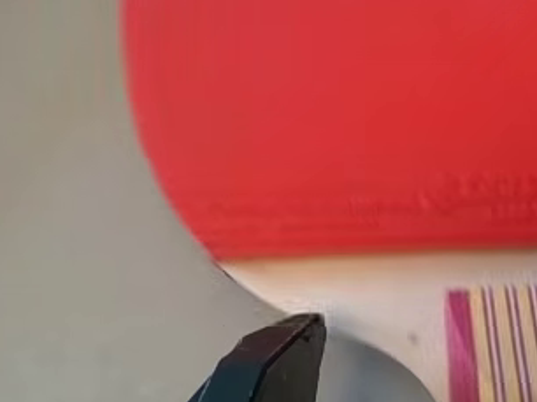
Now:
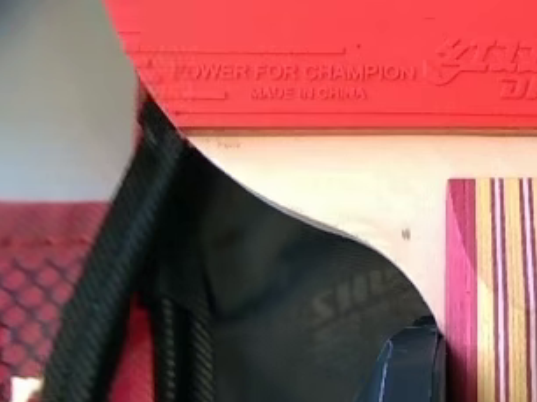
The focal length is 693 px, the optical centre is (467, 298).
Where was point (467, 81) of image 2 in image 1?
moved
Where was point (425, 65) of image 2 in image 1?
moved
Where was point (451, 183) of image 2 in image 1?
moved
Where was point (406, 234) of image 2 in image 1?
moved
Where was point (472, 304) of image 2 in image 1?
moved
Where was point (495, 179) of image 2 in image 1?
moved
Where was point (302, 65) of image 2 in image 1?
moved
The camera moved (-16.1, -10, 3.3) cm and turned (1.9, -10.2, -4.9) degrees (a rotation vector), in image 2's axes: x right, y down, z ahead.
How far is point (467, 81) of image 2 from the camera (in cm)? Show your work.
Match in image 1: it moved, so can't triangulate
Depth ≈ 10.1 cm
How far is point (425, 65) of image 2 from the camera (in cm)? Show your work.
Match in image 1: it moved, so can't triangulate
Depth ≈ 10.0 cm
